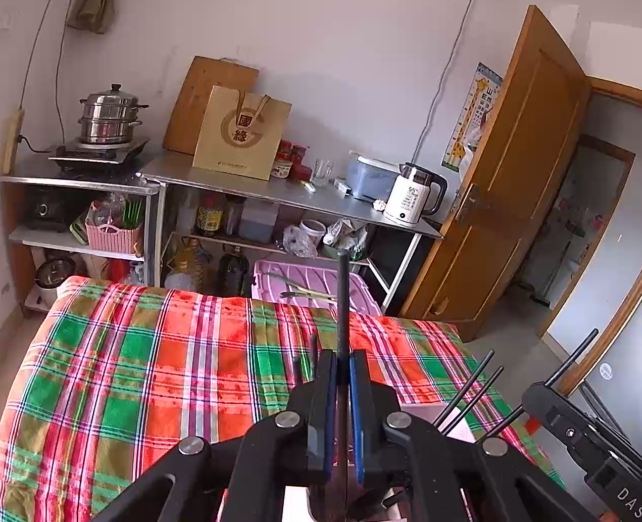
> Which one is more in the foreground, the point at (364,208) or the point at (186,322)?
The point at (186,322).
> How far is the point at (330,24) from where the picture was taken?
1.1 meters.
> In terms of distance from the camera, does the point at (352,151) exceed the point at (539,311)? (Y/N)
N.
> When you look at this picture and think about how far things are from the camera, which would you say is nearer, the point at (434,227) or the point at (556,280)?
The point at (434,227).
